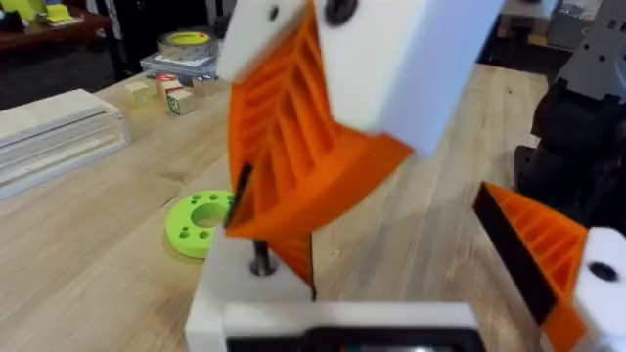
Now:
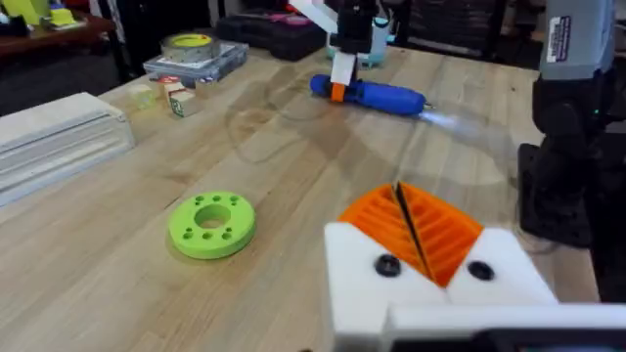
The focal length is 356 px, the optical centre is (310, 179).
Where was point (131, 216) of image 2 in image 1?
[127, 214]
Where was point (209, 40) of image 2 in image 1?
[207, 38]
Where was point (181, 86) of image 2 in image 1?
[178, 84]
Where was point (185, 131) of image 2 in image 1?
[182, 129]
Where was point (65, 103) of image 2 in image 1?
[61, 99]
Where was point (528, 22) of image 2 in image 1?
[525, 26]
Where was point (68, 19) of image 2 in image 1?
[64, 15]
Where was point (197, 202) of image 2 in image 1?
[193, 201]
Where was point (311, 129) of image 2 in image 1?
hidden
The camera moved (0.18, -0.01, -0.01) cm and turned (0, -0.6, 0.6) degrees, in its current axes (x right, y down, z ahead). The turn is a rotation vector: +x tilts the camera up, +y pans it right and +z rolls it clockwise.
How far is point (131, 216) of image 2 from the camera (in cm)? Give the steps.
In image 1: (127, 214)
Lens distortion: small
With the camera's turn undone = (127, 214) rotated by (0, 0.6, -0.6) degrees = (132, 216)
Parallax in x = 132 - 131 = 1 px, too small to triangulate
Estimated depth ≈ 40.1 cm
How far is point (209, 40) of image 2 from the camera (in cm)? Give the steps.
In image 1: (207, 38)
Lens distortion: small
With the camera's turn undone = (207, 38) rotated by (0, 0.6, -0.6) degrees = (210, 39)
Parallax in x = 210 - 209 = 1 px, too small to triangulate
Estimated depth ≈ 73.0 cm
